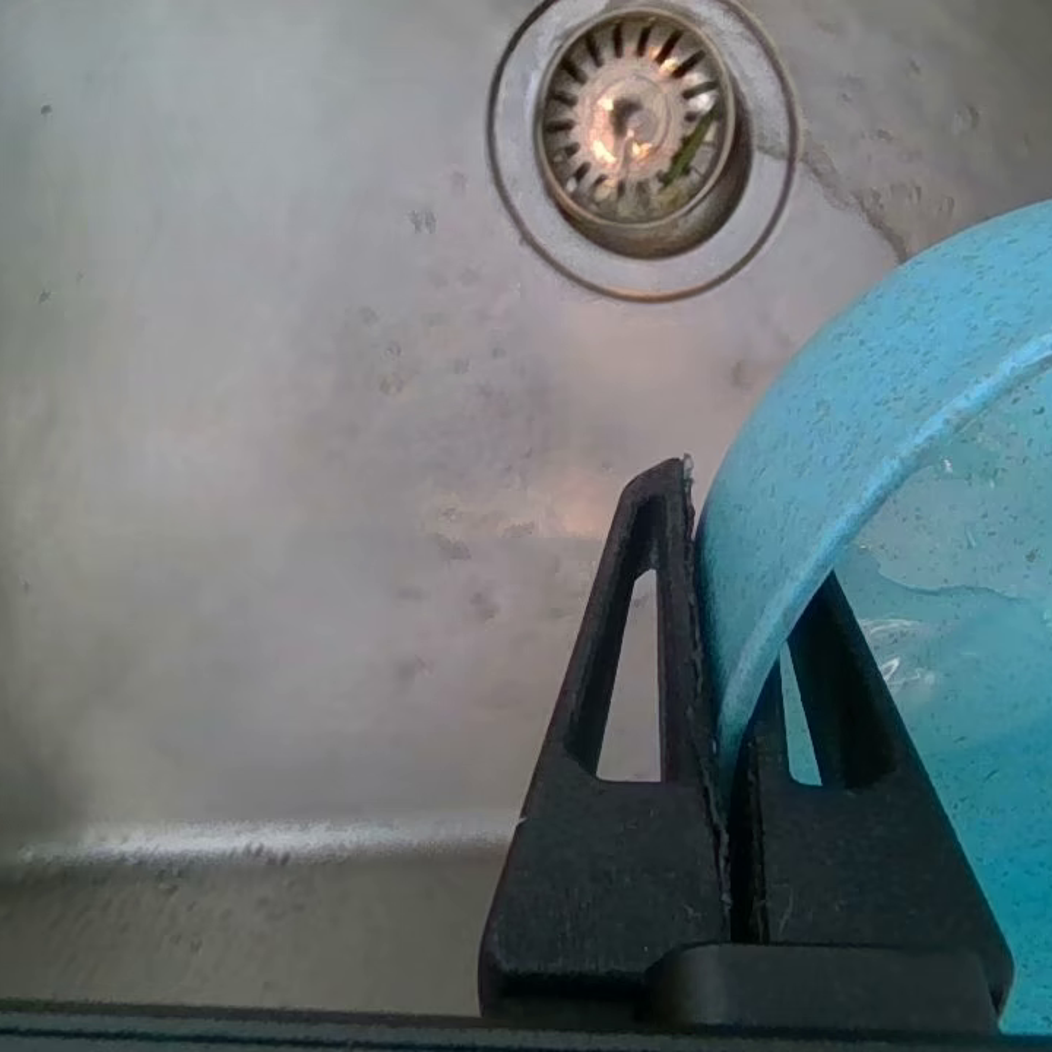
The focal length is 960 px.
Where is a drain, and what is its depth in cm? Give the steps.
Location: (637, 129)
Opposite edges: (538, 149), (737, 120)
Apparent size = √((737 − 538)² + (149 − 120)²) = 201 px
Real size ≈ 7.7 cm
Depth = focal length × real size / apparent size = 960 × 7.7 / 201 = 36.8 cm
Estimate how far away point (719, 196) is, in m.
0.36
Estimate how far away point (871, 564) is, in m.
0.17
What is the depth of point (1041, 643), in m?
0.18
